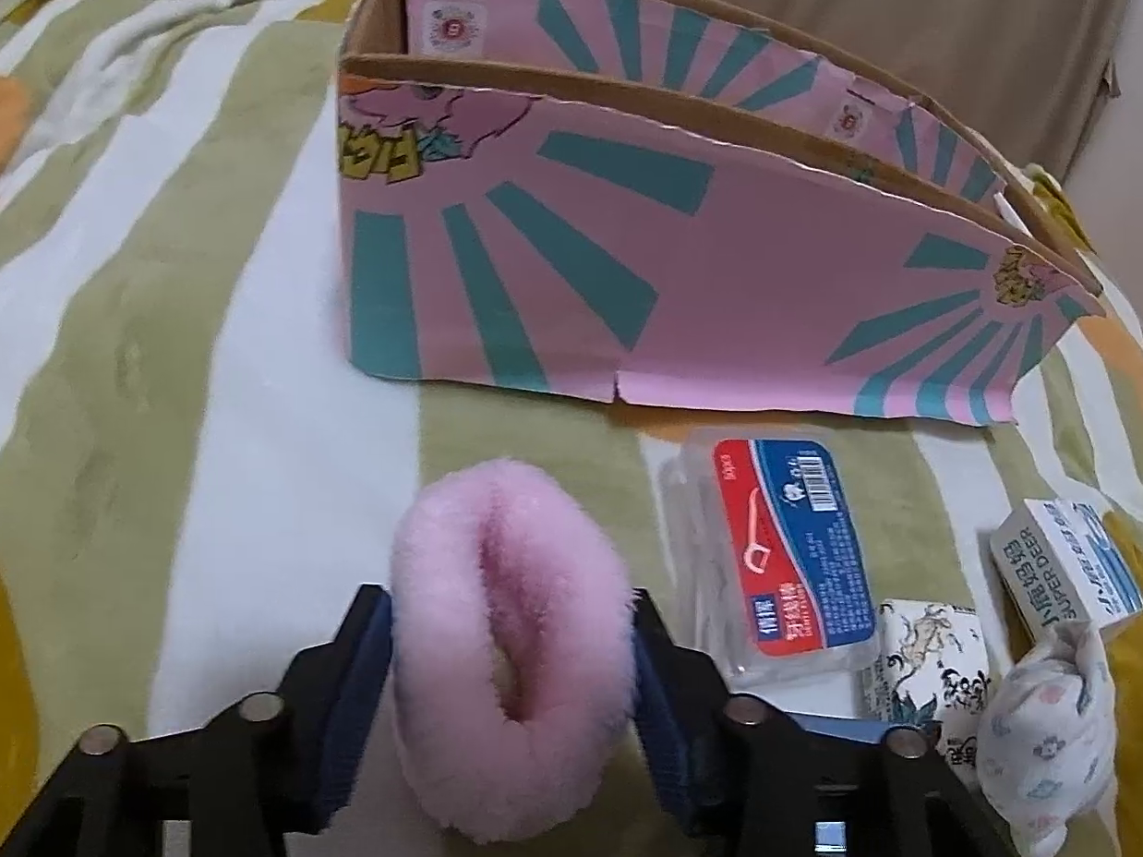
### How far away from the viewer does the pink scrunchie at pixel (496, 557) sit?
The pink scrunchie at pixel (496, 557) sits about 11.8cm away.

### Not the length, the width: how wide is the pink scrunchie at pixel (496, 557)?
4.4cm wide.

